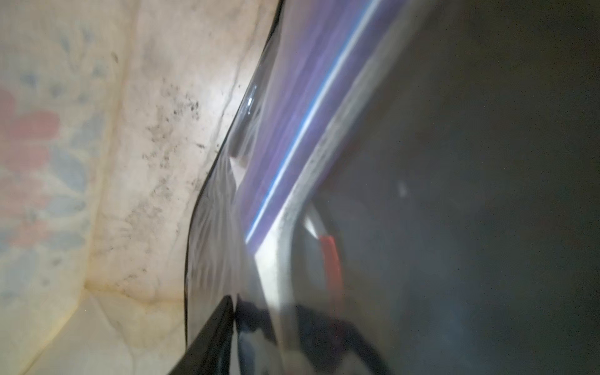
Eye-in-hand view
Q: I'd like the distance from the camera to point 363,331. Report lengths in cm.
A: 10.1 cm.
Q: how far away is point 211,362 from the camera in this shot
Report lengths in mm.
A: 65 mm.
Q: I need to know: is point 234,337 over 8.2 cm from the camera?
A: Yes.
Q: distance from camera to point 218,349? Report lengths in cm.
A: 7.1 cm.
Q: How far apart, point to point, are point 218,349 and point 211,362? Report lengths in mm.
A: 6 mm.
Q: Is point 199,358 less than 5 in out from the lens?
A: Yes.
